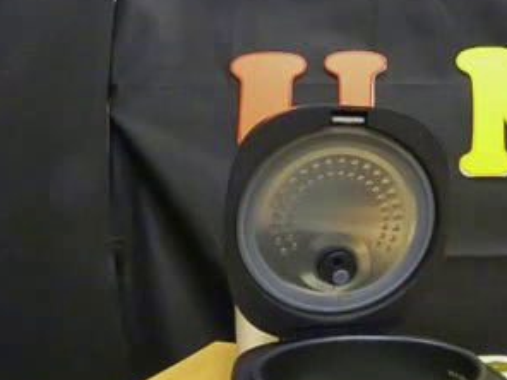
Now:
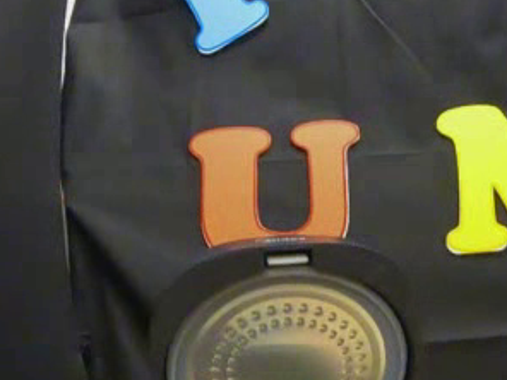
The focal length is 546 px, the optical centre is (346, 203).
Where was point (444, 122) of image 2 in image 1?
[463, 60]
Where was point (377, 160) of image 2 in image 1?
[401, 88]
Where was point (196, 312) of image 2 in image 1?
[259, 168]
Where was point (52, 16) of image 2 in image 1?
out of view
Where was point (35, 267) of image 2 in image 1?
[76, 174]
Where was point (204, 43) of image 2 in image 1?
out of view
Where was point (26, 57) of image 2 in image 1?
out of view
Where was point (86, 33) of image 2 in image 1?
out of view
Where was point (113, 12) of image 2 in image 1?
out of view
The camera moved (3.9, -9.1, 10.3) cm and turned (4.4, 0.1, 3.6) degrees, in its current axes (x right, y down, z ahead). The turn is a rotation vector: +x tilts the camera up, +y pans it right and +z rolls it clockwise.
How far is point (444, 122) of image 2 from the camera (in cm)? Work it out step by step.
Same point in image 1: (463, 60)
Lens distortion: too large to triangulate
Depth ~ 98.5 cm
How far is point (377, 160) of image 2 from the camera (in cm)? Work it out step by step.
Same point in image 1: (401, 88)
Lens distortion: too large to triangulate
Depth ~ 99.6 cm
